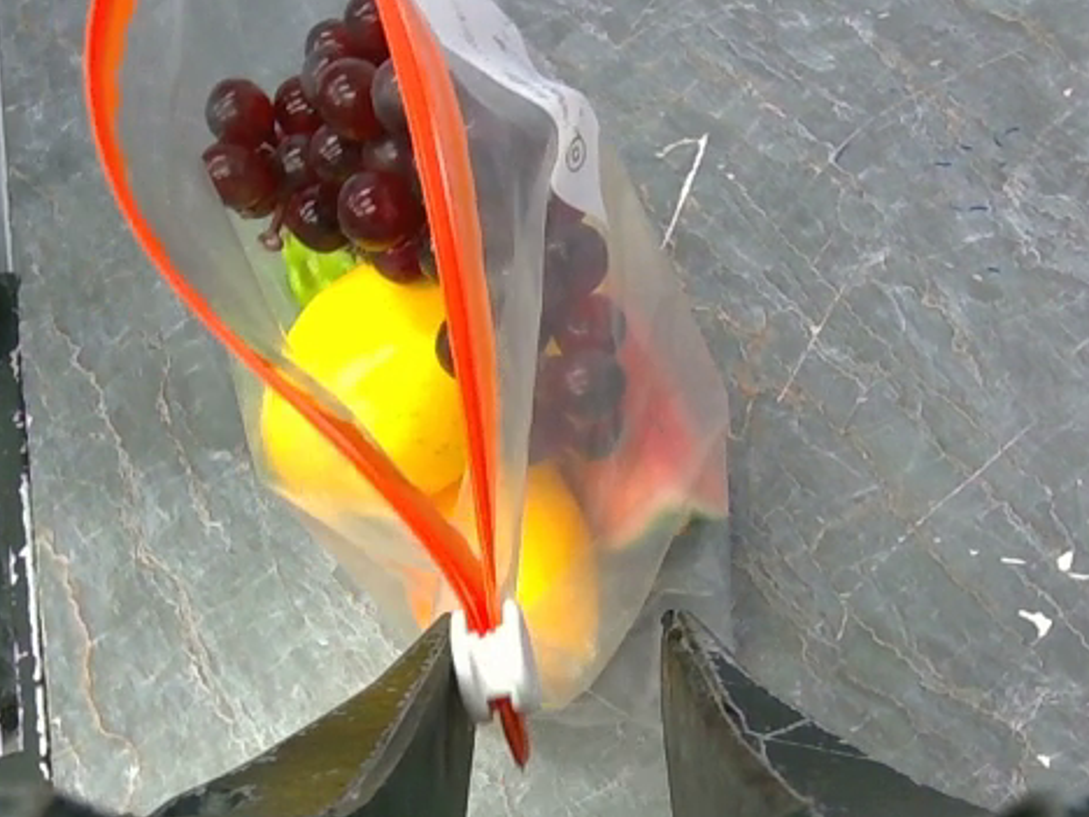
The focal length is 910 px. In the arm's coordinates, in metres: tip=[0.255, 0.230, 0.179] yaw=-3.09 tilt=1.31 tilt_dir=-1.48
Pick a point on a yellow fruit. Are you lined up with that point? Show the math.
Yellow fruit: at (364, 336)
Where the gripper would land if lowered vertically: (635, 775)
Gap right in the picture ≈ -0.057 m
Gap up in the picture ≈ 0.087 m
Picture right, in the arm's axes = (cos(yaw), sin(yaw)) = (cos(-3.09), sin(-3.09)) = (-0.999, -0.052)
Picture up, in the arm's axes = (-sin(yaw), cos(yaw)) = (0.052, -0.999)
Move = gap right × picture right + gap up × picture up = -0.057 × (-0.999, -0.052) + 0.087 × (0.052, -0.999) = (0.061, -0.084) m
New position = tip + move = (0.255, 0.230) + (0.061, -0.084) = (0.316, 0.146) m
Length of the move = √(0.061² + (-0.084)²) = 0.104 m
Lined up (within 0.02 m)? 0.104 ≥ 0.02, so no
